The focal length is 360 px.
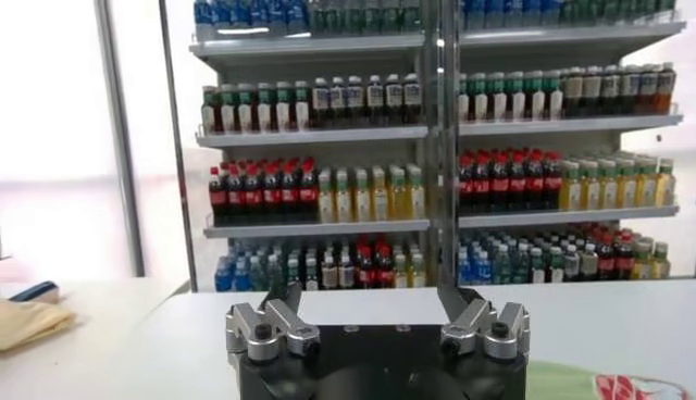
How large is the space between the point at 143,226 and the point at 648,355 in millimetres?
2323

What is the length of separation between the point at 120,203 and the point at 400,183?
65.55 inches

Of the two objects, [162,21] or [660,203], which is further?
[660,203]

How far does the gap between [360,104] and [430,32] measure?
35.9 centimetres

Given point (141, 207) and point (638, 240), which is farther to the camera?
point (141, 207)

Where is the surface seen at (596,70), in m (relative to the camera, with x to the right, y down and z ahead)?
(0.957, -0.522, 1.369)

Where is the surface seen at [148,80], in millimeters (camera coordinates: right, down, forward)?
(-1115, -696, 1987)

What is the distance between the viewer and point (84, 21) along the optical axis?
1.893 meters

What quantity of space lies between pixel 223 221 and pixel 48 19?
1.582 metres

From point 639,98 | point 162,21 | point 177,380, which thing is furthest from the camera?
point 639,98

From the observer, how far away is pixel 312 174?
4.670ft

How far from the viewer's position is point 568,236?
1564 mm

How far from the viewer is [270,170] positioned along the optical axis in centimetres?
141.3

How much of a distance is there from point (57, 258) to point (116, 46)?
4.209 feet

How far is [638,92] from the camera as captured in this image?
4.496ft

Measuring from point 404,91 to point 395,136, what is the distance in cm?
17.9

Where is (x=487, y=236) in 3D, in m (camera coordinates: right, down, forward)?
(0.612, 0.134, 1.568)

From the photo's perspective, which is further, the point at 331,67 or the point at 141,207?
the point at 141,207

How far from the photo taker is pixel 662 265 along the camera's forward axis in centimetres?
141.9

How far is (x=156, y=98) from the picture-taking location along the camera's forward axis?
2.000m

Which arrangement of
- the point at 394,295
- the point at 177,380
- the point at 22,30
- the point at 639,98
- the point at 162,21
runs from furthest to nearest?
1. the point at 22,30
2. the point at 639,98
3. the point at 162,21
4. the point at 394,295
5. the point at 177,380

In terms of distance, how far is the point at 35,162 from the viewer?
2.011 meters

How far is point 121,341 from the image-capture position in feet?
1.587
